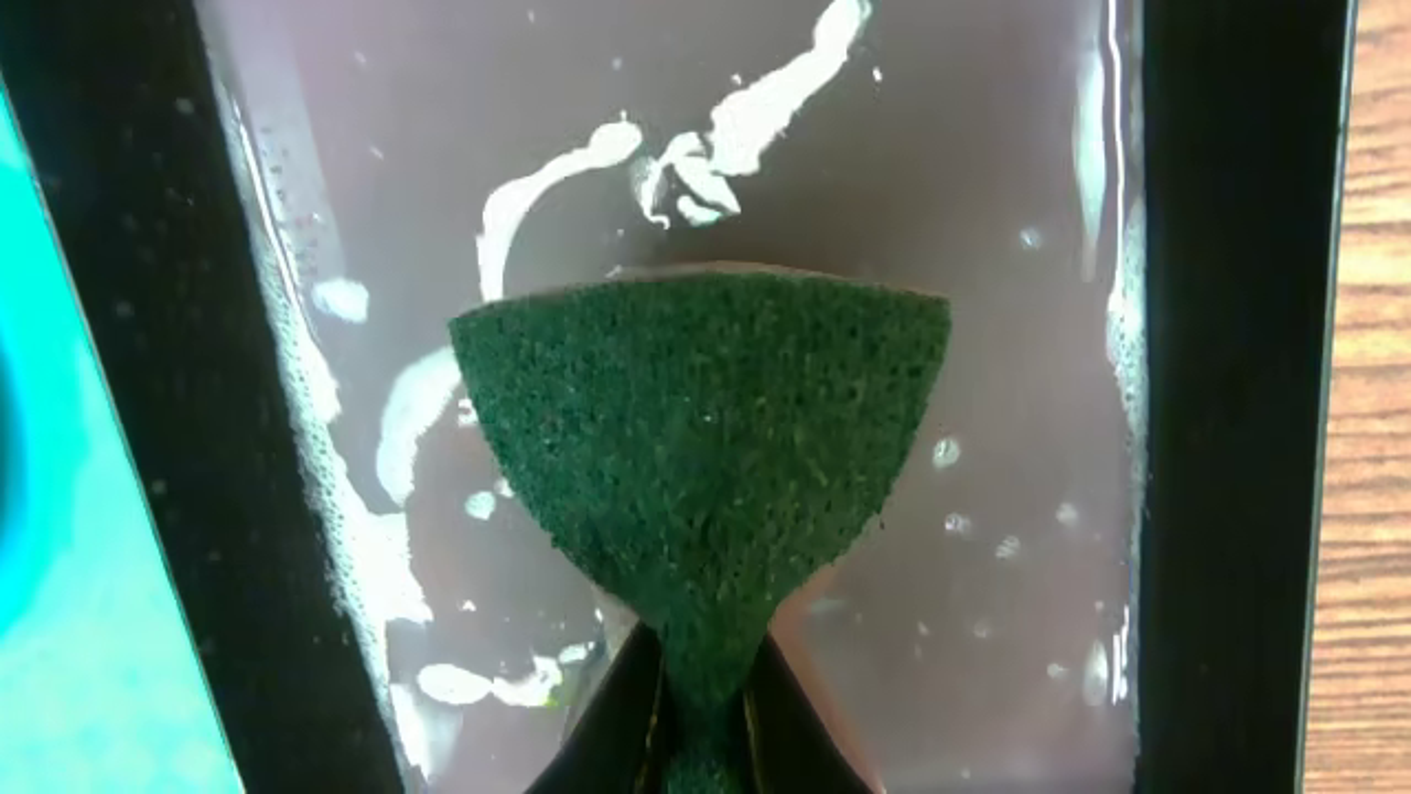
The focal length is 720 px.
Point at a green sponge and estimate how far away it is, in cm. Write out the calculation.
Position in the image: (697, 400)
Opposite edges: (570, 558), (942, 356)
Apparent span = sqrt((942 - 570)^2 + (558 - 356)^2) = 423 px
True span: about 5.0 cm
Depth = focal length * true span / apparent span = 720 * 5.0 / 423 = 8.5 cm
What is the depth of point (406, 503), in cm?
15.8
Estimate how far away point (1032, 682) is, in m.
0.16
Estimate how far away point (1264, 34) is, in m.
0.10
